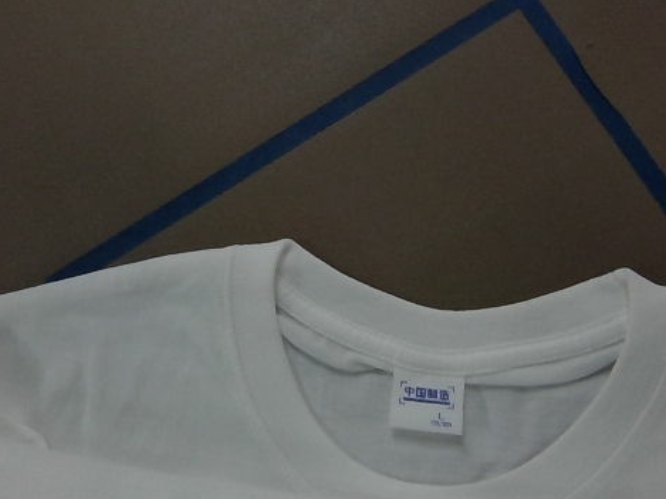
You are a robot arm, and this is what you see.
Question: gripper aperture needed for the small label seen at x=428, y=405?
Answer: It's about 30 millimeters across.

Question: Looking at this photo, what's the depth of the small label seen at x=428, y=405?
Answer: The depth is 275 millimeters.

